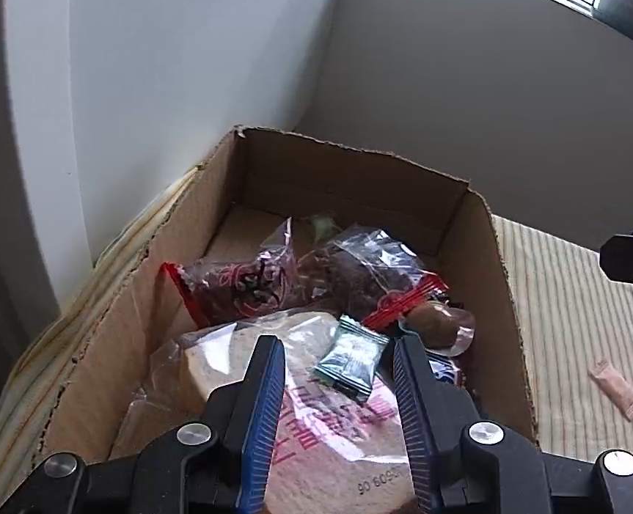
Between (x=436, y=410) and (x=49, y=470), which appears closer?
(x=49, y=470)

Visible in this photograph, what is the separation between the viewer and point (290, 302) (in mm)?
222

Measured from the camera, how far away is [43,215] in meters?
0.16

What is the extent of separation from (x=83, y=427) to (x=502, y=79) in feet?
2.44

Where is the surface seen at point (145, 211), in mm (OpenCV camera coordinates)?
(-111, -28, 278)

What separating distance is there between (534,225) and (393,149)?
320mm

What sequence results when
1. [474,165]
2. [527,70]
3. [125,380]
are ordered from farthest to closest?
[474,165]
[527,70]
[125,380]

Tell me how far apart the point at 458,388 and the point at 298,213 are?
0.23 m

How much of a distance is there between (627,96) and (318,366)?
0.76 meters

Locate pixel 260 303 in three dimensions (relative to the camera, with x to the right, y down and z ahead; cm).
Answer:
(-2.6, 2.2, 20.9)

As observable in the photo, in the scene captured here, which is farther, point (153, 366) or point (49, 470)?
point (153, 366)

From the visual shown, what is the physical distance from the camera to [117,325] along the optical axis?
0.16 metres

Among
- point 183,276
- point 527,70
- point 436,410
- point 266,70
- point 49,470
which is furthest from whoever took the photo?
point 527,70

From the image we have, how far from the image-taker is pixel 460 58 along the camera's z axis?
660 millimetres

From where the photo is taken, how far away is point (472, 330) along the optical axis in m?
0.22

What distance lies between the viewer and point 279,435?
14.8 cm

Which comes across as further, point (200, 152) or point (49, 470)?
point (200, 152)

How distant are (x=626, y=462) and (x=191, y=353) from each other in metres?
0.16

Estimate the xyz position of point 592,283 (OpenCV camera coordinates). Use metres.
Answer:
(0.235, 0.026, 0.335)

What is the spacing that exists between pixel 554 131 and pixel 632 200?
0.23 meters

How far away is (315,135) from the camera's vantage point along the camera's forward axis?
81.4cm

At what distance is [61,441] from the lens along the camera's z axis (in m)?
0.12

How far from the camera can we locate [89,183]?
202 mm
